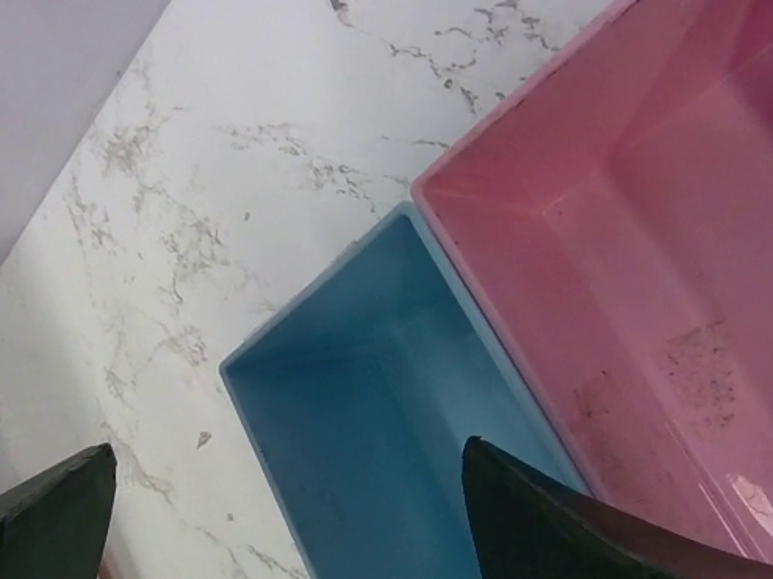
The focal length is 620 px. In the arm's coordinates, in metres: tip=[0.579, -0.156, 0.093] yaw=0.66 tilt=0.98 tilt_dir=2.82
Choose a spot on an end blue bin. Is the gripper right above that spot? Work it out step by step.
End blue bin: at (360, 390)
Where the gripper would land: (427, 414)
Gap right in the image: about -0.015 m
Gap up in the image: about 0.008 m
Image right, in the arm's axes = (cos(yaw), sin(yaw)) = (cos(0.66), sin(0.66)) = (0.790, 0.613)
Image up, in the arm's axes = (-sin(yaw), cos(yaw)) = (-0.613, 0.790)
Move = gap right * image right + gap up * image up = -0.015 * (0.790, 0.613) + 0.008 * (-0.613, 0.790) = (-0.017, -0.003) m
Goal = tip + move = (0.579, -0.156) + (-0.017, -0.003) = (0.562, -0.159) m
Length of the move = sqrt((-0.017)^2 + (-0.003)^2) = 0.017 m
Lined up (within 0.02 m)? 0.017 < 0.02, so yes
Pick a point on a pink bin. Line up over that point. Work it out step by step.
Pink bin: at (607, 215)
Where the gripper would land: (427, 414)
Gap right in the image: about 0.052 m
Gap up in the image: about 0.059 m
Image right, in the arm's axes = (cos(yaw), sin(yaw)) = (cos(0.66), sin(0.66)) = (0.790, 0.613)
Image up, in the arm's axes = (-sin(yaw), cos(yaw)) = (-0.613, 0.790)
Move = gap right * image right + gap up * image up = 0.052 * (0.790, 0.613) + 0.059 * (-0.613, 0.790) = (0.005, 0.078) m
Goal = tip + move = (0.579, -0.156) + (0.005, 0.078) = (0.584, -0.078) m
Length of the move = sqrt(0.005^2 + 0.078^2) = 0.078 m
Lined up before the move (within 0.02 m)? 0.078 >= 0.02, so no
